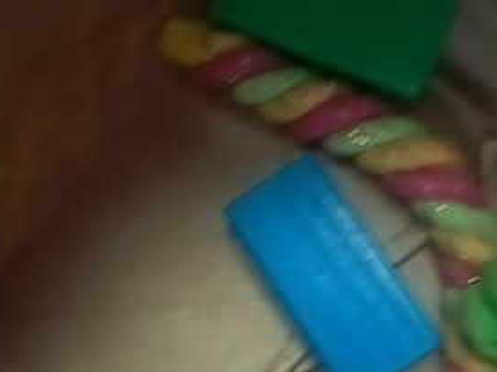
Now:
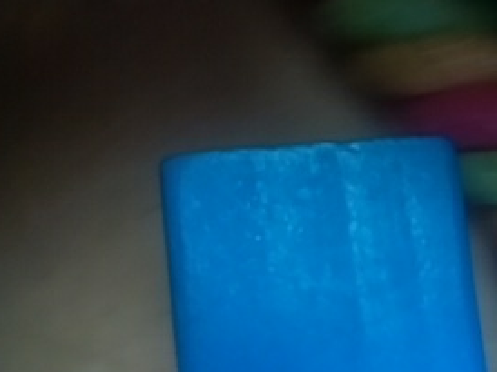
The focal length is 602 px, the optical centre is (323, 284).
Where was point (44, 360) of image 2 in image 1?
[200, 342]
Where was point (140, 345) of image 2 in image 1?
[247, 319]
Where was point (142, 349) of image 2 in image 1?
[249, 321]
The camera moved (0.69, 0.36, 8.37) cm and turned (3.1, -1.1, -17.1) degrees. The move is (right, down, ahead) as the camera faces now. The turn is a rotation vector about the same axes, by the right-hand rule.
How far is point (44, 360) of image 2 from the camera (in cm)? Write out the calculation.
Match in image 1: (200, 342)
Lens distortion: small
Without the rotation = (200, 342) rotated by (-3.1, 1.1, 17.1) degrees = (195, 337)
Parallax in x = 195 − 44 = 151 px
Pixels from centre = 195 − 323 = -128 px
Depth = (focal length × move right − pixels from centre × move ahead) / parallax = (602 × 0.69 − (-128) × 8.37) / 151 = (415.38 − (-1071.36)) / 151 = 1486.74 / 151 = 9.8 cm
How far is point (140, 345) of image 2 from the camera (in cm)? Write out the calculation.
Match in image 1: (247, 319)
Lens distortion: small
Without the rotation = (247, 319) rotated by (-3.1, 1.1, 17.1) degrees = (247, 329)
Parallax in x = 247 − 140 = 107 px
Pixels from centre = 247 − 323 = -76 px
Depth = (focal length × move right − pixels from centre × move ahead) / parallax = (602 × 0.69 − (-76) × 8.37) / 107 = (415.38 − (-636.12)) / 107 = 1051.5 / 107 = 9.8 cm
